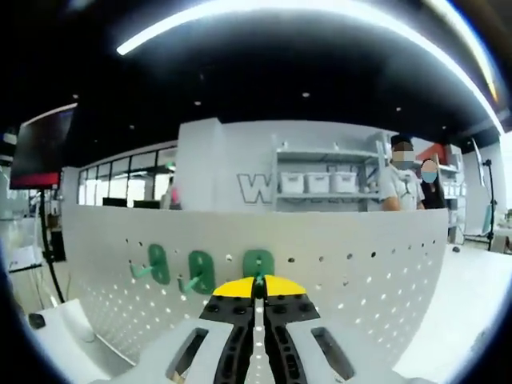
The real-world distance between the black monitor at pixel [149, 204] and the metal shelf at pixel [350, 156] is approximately 370.0 cm.
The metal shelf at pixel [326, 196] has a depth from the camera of 195.8 cm.
